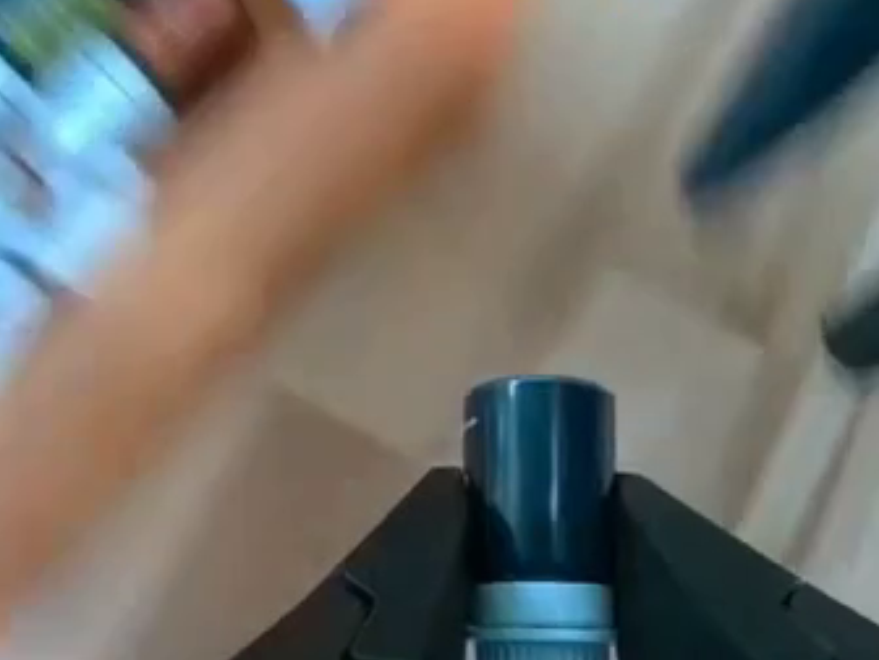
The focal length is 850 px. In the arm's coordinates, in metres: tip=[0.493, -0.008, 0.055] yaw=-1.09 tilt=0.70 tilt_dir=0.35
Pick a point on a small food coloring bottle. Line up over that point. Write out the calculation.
Small food coloring bottle: at (542, 475)
Going straight down, the gripper lands at: (555, 520)
Offset right in the picture ~ -0.004 m
Offset up in the picture ~ 0.002 m
Picture right, in the arm's axes = (cos(yaw), sin(yaw)) = (cos(-1.09), sin(-1.09)) = (0.462, -0.887)
Picture up, in the arm's axes = (-sin(yaw), cos(yaw)) = (0.887, 0.462)
Move = offset right * picture right + offset up * picture up = -0.004 * (0.462, -0.887) + 0.002 * (0.887, 0.462) = (0.000, 0.004) m
Target = tip + move = (0.493, -0.008) + (0.000, 0.004) = (0.493, -0.004) m
Distance to move = sqrt(0.000**2 + 0.004**2) = 0.004 m
Lined up to begin with (within 0.02 m)? 0.004 < 0.02, so yes
